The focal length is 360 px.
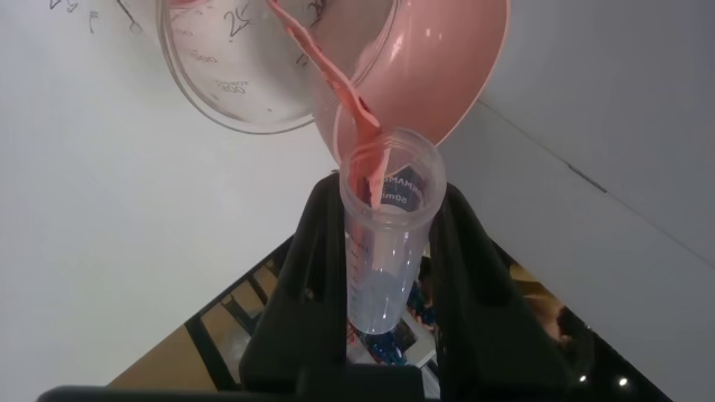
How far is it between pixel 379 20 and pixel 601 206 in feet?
1.141

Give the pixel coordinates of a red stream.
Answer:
[324, 67]

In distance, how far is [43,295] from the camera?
243 millimetres

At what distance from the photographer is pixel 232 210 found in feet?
1.015

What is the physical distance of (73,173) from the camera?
20.0cm

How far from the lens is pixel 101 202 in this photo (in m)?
0.224

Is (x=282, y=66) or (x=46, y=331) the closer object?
(x=282, y=66)

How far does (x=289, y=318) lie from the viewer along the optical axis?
77 millimetres

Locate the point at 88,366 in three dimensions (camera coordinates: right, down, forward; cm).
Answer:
(-24.5, 14.9, 33.0)

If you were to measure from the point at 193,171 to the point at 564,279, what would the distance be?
57.1cm

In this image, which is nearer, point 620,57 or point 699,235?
point 620,57

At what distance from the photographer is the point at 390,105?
303 millimetres

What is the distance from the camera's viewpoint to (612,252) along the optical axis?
42.8 cm

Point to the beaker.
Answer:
(229, 67)

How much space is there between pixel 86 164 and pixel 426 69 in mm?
240

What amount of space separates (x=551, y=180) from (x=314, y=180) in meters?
0.284

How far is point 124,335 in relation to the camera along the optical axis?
13.05 inches

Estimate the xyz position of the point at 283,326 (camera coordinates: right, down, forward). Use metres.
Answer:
(-0.015, 0.025, 0.076)

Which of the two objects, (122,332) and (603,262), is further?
(603,262)
